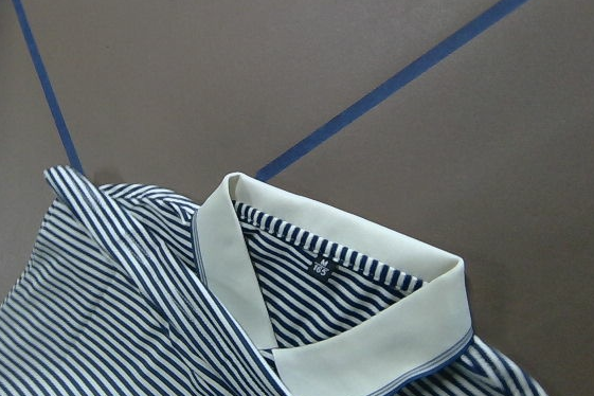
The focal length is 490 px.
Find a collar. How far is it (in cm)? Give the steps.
Location: (345, 372)
Edge pixels: (198, 255), (453, 357)
Span in pixels = √((453 - 198)² + (357 - 255)²) = 275 px
Real span ≈ 16.1 cm
Depth = focal length · real span / span in pixels = 490 · 16.1 / 275 = 28.7 cm
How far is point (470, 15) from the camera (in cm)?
30.4
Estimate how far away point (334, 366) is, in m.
0.27
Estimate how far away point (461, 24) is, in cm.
30.5
